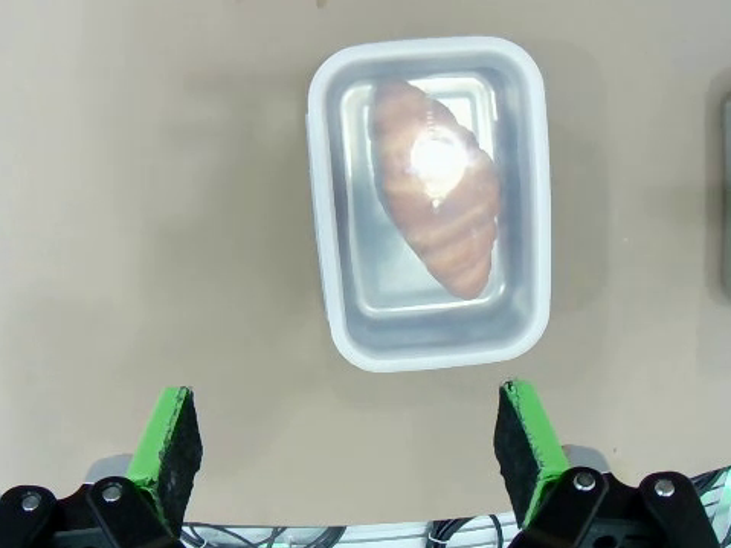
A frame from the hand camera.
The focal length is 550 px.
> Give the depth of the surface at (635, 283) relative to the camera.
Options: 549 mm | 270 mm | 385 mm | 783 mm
385 mm
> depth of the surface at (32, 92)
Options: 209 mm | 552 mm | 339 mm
339 mm
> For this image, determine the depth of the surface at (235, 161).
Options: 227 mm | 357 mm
357 mm
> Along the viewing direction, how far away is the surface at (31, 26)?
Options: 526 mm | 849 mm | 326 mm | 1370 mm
326 mm
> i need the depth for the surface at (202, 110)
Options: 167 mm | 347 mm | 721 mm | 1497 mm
347 mm
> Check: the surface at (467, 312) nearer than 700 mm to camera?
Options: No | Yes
Yes
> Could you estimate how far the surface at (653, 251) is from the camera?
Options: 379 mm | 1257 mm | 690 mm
379 mm
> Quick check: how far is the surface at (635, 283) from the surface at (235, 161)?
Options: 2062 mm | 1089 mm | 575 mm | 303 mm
303 mm
